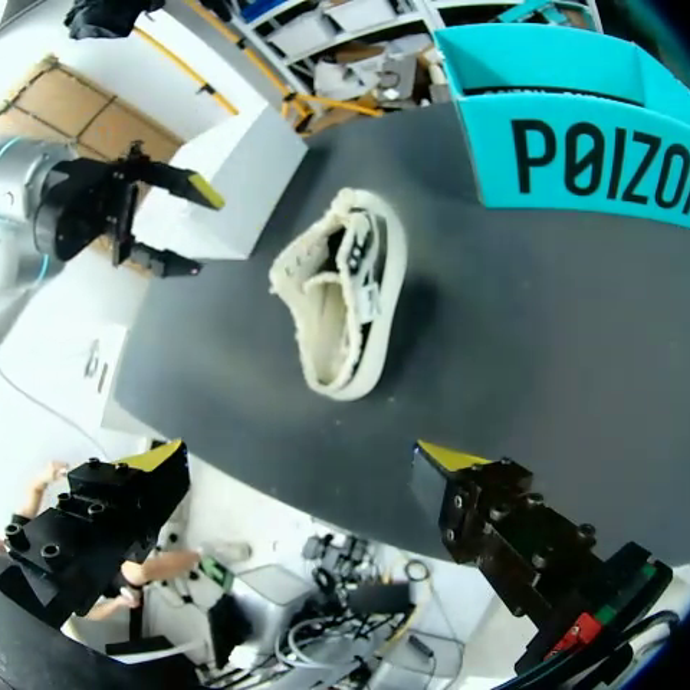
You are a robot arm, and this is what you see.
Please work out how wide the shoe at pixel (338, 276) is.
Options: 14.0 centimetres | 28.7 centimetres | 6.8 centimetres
14.0 centimetres
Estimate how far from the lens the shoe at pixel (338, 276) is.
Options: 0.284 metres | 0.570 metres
0.284 metres
